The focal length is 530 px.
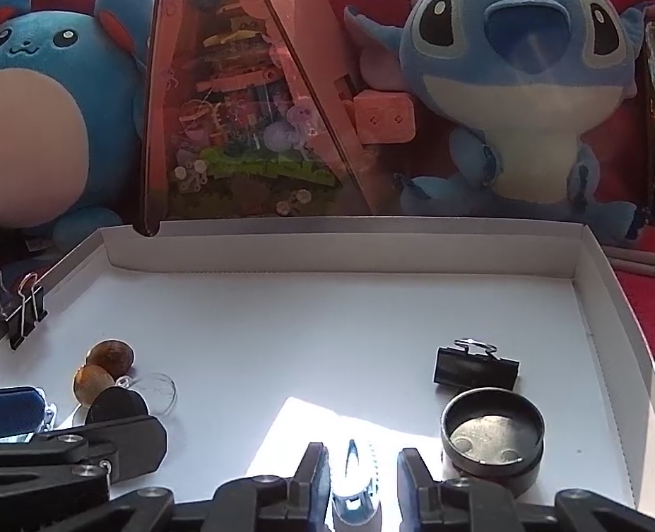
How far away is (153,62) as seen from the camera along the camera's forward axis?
0.32 meters

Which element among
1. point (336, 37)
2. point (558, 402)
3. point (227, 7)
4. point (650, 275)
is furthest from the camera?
point (336, 37)

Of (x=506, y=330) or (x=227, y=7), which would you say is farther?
(x=227, y=7)

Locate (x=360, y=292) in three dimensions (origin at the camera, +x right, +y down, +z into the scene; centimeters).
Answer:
(1.7, 1.4, 27.6)

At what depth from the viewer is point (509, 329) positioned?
236 mm

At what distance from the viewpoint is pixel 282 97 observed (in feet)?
1.08

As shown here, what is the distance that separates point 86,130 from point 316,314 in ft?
0.73

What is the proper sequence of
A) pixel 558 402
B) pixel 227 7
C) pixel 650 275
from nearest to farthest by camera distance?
1. pixel 558 402
2. pixel 650 275
3. pixel 227 7

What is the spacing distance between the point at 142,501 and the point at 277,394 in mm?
137

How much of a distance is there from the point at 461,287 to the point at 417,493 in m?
0.18

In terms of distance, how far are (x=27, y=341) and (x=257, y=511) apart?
236 millimetres

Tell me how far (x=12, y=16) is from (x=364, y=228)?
1.121 feet

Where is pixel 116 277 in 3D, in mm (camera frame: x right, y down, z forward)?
(-136, 5, 323)

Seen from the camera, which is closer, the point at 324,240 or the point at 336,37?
the point at 324,240

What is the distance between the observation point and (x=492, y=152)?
29.8cm

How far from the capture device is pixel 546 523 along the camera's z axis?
2.96 inches

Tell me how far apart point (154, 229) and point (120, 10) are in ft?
0.57

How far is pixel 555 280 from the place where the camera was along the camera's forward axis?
26.4 cm

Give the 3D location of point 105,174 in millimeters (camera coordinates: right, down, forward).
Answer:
(-165, -71, 366)

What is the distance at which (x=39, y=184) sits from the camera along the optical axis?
34.5 centimetres

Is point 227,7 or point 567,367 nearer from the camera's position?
point 567,367

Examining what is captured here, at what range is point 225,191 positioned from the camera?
1.187 ft

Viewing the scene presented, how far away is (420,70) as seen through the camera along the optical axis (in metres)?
0.30
